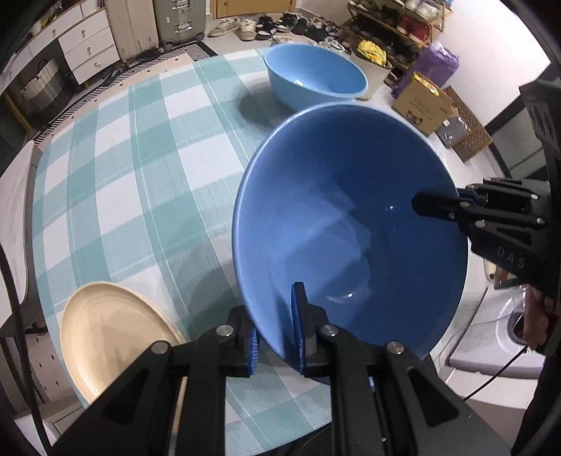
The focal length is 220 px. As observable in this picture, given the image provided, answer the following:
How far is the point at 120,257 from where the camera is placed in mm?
223

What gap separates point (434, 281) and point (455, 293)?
0.074 feet

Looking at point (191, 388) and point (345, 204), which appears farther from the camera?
point (345, 204)

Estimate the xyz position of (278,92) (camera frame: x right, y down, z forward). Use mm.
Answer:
(0, -211, 274)

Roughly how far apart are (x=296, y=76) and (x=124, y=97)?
1.151 feet

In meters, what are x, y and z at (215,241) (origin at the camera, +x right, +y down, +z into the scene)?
(-0.076, 0.010, 0.250)

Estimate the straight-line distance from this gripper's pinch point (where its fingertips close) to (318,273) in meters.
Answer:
0.046

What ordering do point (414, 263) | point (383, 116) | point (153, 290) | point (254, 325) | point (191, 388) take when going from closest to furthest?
point (191, 388) < point (254, 325) < point (383, 116) < point (414, 263) < point (153, 290)

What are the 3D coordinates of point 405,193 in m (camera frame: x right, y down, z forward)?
(0.107, -0.033, 0.157)

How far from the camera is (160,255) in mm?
234

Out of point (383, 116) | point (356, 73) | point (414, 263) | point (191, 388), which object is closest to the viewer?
point (191, 388)

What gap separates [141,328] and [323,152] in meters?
0.255

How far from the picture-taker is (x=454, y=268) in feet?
0.412

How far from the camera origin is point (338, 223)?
17.7 cm

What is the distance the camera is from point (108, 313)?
0.184 metres

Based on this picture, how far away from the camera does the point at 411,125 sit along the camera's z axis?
3.464 feet

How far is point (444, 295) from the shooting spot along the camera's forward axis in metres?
0.125

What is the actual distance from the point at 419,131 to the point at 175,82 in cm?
138.1

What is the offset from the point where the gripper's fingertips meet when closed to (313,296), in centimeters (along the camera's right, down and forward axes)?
(2.6, 1.3, 2.7)

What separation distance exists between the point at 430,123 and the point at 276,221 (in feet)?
4.596

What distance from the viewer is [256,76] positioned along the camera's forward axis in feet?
1.118

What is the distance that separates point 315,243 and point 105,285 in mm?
220

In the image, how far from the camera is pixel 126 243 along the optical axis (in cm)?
22.9

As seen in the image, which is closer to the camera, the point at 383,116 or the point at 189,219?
the point at 383,116

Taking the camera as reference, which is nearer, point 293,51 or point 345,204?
point 345,204

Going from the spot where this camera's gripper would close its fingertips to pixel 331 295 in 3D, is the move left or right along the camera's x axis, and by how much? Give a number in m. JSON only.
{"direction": "right", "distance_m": 0.042}

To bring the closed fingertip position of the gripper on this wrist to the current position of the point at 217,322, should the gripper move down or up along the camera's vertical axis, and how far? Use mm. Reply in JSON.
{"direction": "down", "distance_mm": 67}
